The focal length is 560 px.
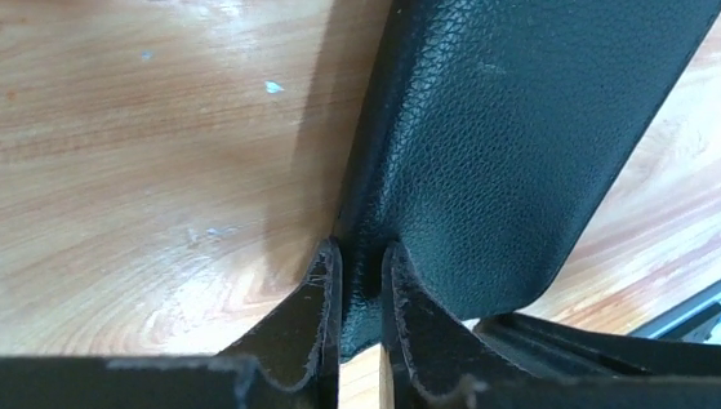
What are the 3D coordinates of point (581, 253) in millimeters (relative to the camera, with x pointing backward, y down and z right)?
(-273, 24, 108)

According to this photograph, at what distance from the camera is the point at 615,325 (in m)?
0.380

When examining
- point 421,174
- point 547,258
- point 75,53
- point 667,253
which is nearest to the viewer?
point 75,53

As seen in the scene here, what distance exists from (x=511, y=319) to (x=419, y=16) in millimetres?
140

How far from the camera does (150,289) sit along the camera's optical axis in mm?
139

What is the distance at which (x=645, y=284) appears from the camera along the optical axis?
0.363m

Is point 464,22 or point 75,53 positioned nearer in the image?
point 75,53

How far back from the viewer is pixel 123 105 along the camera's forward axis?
108 millimetres

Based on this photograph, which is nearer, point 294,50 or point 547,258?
point 294,50

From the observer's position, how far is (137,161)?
11.7 centimetres

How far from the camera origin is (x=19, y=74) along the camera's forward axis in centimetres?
9.5

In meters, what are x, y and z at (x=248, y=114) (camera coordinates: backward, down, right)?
(-0.125, -0.020, -0.025)

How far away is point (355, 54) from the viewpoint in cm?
13.1

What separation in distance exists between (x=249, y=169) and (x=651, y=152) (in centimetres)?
20.0

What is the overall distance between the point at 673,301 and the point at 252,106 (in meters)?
0.418

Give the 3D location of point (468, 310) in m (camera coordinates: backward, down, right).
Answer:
(-0.203, 0.038, 0.039)

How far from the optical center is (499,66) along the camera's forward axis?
142 millimetres

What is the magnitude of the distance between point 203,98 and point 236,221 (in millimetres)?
36

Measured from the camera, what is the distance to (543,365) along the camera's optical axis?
20.4 centimetres

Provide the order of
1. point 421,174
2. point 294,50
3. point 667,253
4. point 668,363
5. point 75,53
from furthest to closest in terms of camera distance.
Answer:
point 667,253 > point 668,363 > point 421,174 > point 294,50 > point 75,53

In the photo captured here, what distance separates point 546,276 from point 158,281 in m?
0.156

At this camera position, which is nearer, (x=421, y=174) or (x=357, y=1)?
(x=357, y=1)

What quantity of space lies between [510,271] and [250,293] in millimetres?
98
